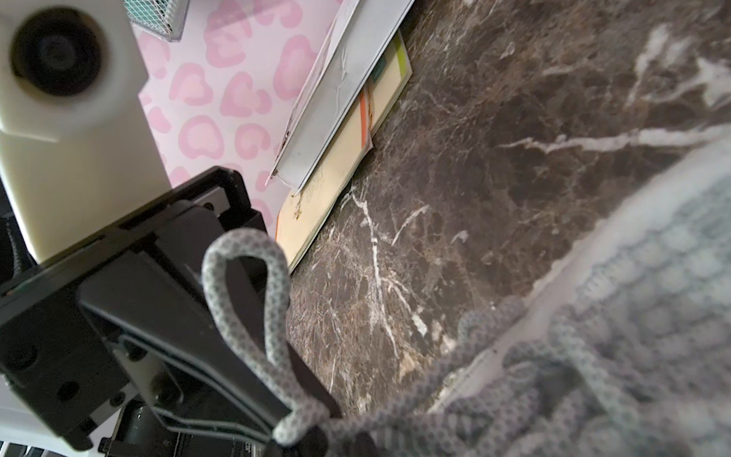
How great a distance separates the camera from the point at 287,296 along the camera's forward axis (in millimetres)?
90

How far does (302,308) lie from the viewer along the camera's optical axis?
0.404m

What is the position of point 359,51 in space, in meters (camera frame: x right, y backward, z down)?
(-0.009, -0.370, -0.157)

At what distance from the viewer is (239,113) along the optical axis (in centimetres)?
59.6

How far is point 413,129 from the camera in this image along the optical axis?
0.996 feet

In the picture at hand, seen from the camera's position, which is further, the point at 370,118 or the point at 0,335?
the point at 370,118

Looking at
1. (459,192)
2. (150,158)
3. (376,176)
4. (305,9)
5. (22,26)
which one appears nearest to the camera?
(22,26)

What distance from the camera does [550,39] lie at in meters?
0.204

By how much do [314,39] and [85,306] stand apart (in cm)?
56.7

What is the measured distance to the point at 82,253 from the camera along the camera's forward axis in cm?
10.7

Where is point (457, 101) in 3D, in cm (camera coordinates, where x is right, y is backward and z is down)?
(5.7, -26.2, -7.7)

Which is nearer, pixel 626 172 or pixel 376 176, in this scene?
pixel 626 172

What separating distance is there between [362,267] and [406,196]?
66 millimetres

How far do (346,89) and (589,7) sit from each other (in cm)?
24.4

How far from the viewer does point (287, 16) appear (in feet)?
1.850

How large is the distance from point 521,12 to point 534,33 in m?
0.024

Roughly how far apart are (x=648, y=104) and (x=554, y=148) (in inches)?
1.38

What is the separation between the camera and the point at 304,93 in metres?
0.513

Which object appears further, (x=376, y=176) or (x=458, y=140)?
(x=376, y=176)

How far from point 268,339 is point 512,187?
14.7 cm

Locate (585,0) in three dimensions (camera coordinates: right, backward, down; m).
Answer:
(0.098, -0.192, -0.096)

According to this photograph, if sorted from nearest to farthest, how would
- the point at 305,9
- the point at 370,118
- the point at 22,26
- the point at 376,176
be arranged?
the point at 22,26, the point at 376,176, the point at 370,118, the point at 305,9

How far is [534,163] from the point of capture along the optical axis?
18.7 centimetres
